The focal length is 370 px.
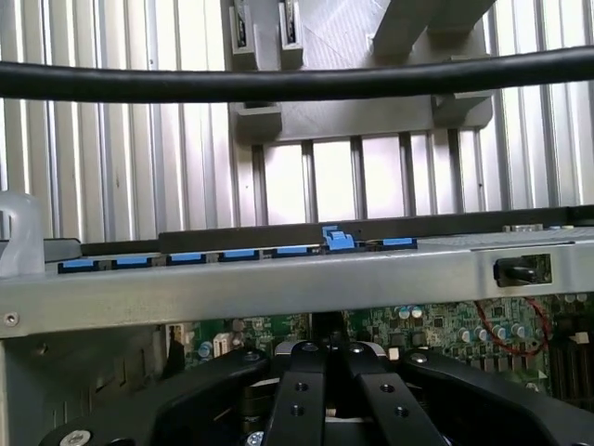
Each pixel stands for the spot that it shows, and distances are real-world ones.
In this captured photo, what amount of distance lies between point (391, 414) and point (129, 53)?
12.37 inches

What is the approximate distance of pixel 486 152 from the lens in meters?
0.295

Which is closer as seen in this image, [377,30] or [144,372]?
[144,372]

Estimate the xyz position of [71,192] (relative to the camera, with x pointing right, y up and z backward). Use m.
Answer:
(-0.175, 0.027, -0.283)

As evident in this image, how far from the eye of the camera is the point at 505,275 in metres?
0.119

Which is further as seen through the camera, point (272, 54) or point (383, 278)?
point (272, 54)

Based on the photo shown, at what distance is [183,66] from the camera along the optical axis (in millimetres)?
288

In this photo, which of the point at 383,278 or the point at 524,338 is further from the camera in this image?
the point at 524,338

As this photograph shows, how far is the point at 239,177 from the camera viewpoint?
0.288 metres

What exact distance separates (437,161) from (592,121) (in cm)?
13.6

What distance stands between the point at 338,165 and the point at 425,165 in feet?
0.232

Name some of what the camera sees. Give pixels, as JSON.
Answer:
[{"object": "thick black cable", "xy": [279, 84]}]

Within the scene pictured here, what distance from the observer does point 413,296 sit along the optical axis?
0.118 m

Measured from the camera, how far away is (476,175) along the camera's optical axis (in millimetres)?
294

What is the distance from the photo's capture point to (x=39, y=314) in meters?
0.114

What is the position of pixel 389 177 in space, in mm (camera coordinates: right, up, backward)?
(74, 39, -292)

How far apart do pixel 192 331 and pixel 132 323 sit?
0.158 meters

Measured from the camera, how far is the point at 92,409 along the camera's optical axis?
16.8cm
